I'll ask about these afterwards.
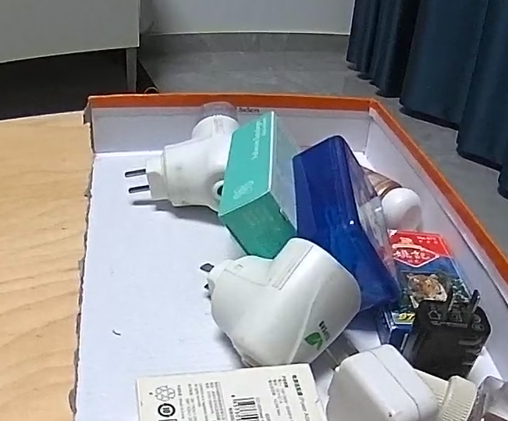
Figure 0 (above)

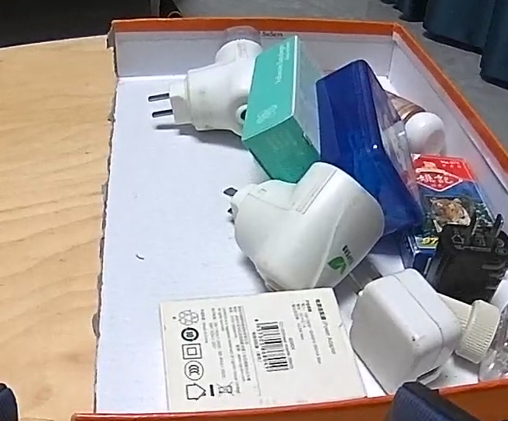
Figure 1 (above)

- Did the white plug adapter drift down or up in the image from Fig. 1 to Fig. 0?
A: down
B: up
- A: down
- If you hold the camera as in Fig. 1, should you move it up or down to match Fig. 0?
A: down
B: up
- B: up
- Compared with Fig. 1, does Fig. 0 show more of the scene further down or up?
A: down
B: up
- B: up
